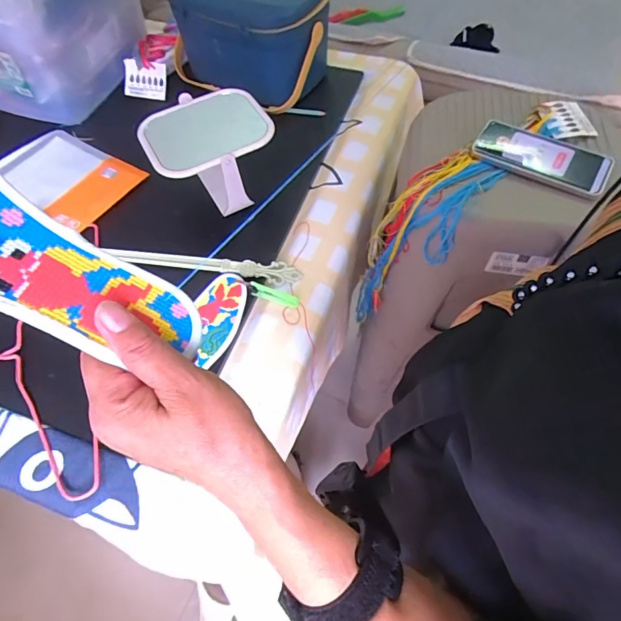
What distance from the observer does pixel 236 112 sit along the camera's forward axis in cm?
59.0

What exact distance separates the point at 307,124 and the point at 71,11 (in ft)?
1.347

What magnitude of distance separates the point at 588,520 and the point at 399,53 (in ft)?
4.877

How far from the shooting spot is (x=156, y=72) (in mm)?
768

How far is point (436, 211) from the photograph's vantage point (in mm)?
514

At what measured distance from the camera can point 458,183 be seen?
0.527 meters

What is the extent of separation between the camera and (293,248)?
0.604 metres

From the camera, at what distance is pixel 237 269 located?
57.2cm

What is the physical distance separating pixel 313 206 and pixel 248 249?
201mm

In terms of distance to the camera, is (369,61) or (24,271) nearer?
(24,271)

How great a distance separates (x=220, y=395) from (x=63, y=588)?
1.311m

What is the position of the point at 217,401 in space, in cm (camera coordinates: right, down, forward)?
(-4.7, 4.6, 20.7)

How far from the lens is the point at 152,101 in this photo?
782 mm

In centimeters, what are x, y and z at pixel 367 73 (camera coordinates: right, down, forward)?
(11.6, -48.5, 84.2)

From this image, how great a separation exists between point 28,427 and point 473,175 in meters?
0.627

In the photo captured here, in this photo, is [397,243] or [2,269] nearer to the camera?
[2,269]

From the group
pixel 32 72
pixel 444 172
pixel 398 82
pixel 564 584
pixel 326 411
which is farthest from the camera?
pixel 326 411

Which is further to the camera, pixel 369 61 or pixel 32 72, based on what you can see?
pixel 369 61

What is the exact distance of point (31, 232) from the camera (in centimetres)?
20.6

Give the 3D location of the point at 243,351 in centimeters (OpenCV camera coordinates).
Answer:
(-8.7, 5.3, 52.9)

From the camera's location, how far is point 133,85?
2.508ft

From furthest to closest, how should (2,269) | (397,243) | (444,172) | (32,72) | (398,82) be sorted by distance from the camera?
(398,82), (32,72), (397,243), (444,172), (2,269)

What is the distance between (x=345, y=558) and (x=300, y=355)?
312 mm
